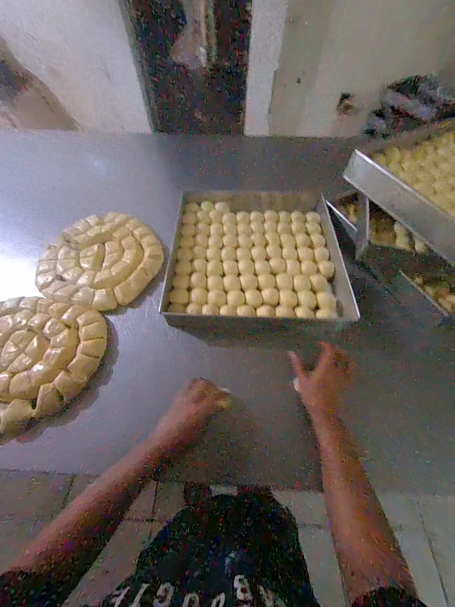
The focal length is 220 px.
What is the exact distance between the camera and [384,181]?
48.1 cm

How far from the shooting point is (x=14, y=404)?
395 millimetres

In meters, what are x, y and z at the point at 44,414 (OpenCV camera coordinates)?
(-0.332, 0.202, 0.396)

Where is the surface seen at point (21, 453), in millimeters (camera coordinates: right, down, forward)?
(-348, 253, 368)

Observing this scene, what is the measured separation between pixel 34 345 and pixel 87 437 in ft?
0.708

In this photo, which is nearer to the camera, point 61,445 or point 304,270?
point 61,445

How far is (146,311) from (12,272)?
31.00 inches

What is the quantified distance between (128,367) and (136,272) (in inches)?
9.19

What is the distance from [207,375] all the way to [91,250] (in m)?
0.449

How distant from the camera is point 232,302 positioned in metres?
0.501

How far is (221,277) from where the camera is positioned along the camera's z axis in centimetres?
53.8

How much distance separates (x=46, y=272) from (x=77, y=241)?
11.4 centimetres

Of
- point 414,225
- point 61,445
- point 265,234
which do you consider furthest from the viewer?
point 265,234

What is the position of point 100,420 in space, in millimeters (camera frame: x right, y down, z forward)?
(-239, 222, 411)

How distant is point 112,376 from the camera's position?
1.461 feet

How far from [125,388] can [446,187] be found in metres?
0.839

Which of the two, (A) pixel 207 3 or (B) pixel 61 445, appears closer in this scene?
(B) pixel 61 445

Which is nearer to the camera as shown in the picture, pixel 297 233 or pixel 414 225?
pixel 414 225

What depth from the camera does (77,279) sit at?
536 mm

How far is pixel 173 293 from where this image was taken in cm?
50.7

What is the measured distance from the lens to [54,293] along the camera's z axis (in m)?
0.508

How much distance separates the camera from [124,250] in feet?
1.903

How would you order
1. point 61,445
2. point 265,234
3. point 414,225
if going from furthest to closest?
point 265,234 → point 414,225 → point 61,445
